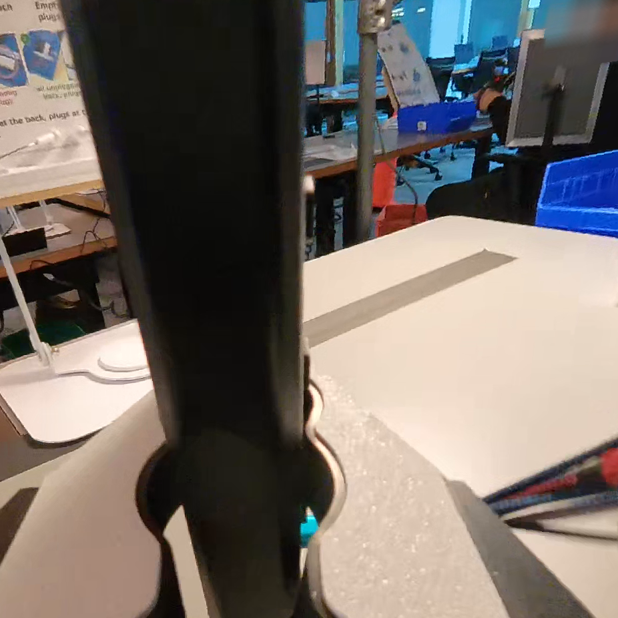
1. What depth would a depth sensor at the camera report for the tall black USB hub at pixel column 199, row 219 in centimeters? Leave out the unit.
6.6
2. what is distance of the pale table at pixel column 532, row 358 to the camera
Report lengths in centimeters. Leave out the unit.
45.3
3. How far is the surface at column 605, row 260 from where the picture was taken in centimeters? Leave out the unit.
66.2
